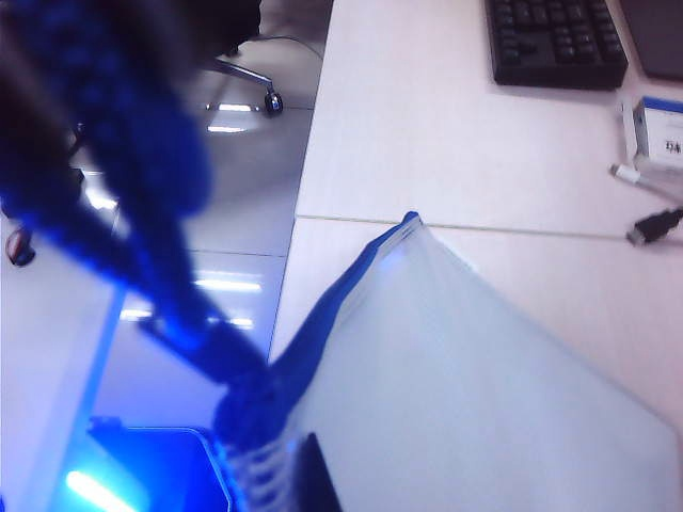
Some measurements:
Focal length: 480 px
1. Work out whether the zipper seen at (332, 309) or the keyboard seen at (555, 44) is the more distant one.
keyboard
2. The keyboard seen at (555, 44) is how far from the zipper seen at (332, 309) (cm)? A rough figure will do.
40
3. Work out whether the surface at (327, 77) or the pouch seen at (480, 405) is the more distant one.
surface at (327, 77)
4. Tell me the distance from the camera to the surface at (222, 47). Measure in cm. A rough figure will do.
121
